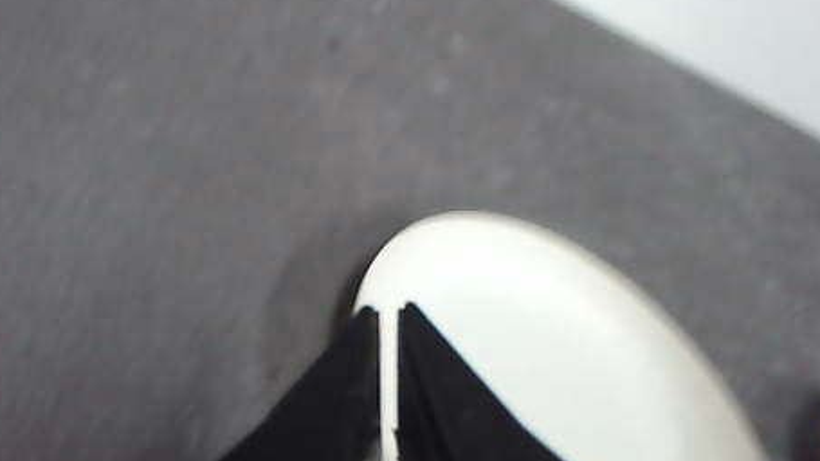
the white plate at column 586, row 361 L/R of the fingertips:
right
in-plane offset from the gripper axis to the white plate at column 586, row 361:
right: 0.09m, down: 0.17m
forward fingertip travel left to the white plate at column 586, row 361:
0.22m
